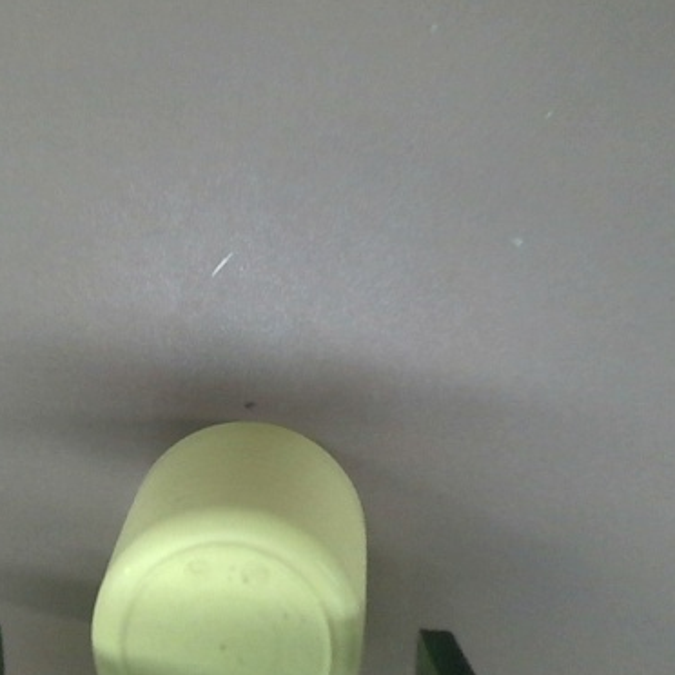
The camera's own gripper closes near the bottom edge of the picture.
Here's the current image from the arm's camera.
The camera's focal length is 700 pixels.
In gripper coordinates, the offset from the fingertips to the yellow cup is 0.2 inches right, 0.8 inches up and 0.9 inches back.
